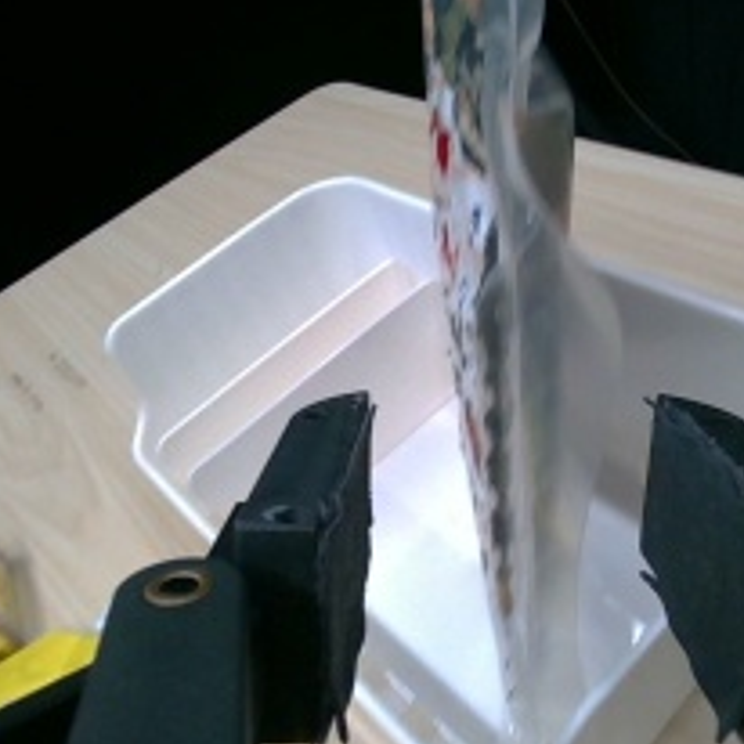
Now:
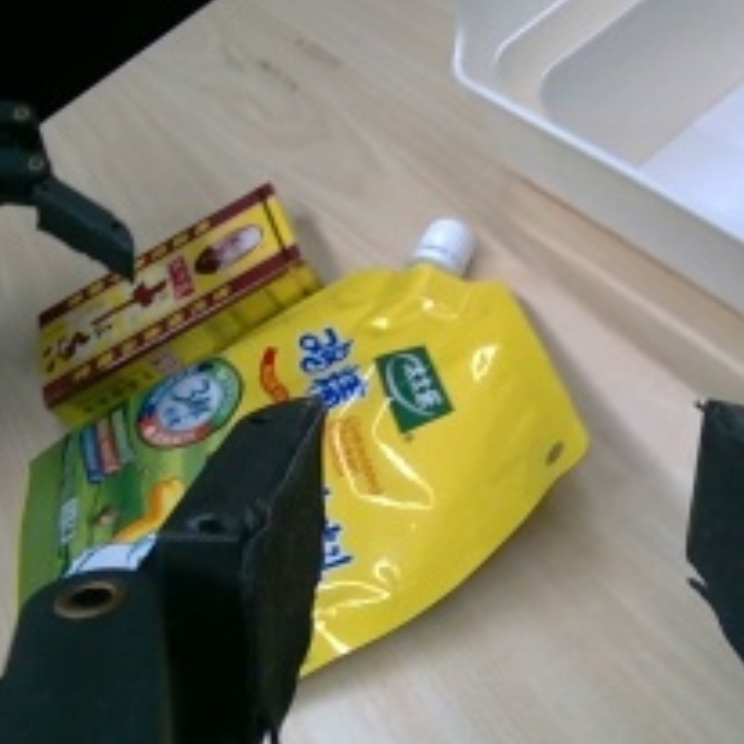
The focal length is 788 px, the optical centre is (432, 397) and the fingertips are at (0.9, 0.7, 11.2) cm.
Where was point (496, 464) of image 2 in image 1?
out of view
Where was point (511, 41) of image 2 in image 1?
[170, 434]
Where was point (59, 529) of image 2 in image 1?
out of view
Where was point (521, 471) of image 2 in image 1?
out of view
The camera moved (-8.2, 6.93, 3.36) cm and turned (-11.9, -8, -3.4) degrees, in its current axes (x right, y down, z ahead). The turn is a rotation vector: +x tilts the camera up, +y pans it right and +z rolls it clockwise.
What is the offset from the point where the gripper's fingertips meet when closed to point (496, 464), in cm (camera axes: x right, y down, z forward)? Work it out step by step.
Same point in image 1: out of view, so can't triangulate
Estimated depth ≈ 23.1 cm
Right of the camera = (x - centre x) * depth / focal length = (496 - 432) * 23.1 / 788 = 1.9 cm
Down from the camera = (y - centre y) * depth / focal length = (464 - 397) * 23.1 / 788 = 2.0 cm
From the fingertips = (right, down, depth) - fingertips = (1.9, 2.0, 23.1) - (0.9, 0.7, 11.2) = (1.0, 1.3, 11.9) cm
Would the fingertips close on that exact spot? no
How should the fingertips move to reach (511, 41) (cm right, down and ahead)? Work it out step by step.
Same point in image 1: (170, 434)
Lens distortion: small
With the camera's turn undone = (170, 434) rotated by (11.9, 8, 3.4) degrees = (288, 258)
Shift in x = 288 - 511 = -223 px
Pixels from centre = 288 - 432 = -144 px
Depth = (focal length * move right - pixels from centre * move ahead) / shift = (788 * (-8.2) - (-144) * 3.36) / (-223) = (-6461.6 - (-483.84)) / (-223) = -5977.76 / (-223) = 26.8 cm
Right of the camera = (x - centre x) * depth / focal length = (511 - 432) * 26.8 / 788 = 2.7 cm
Down from the camera = (y - centre y) * depth / focal length = (41 - 397) * 26.8 / 788 = -12.1 cm
From the fingertips = (right, down, depth) - fingertips = (2.7, -12.1, 26.8) - (0.9, 0.7, 11.2) = (1.8, -12.8, 15.6) cm
Would the fingertips close on that exact spot? no
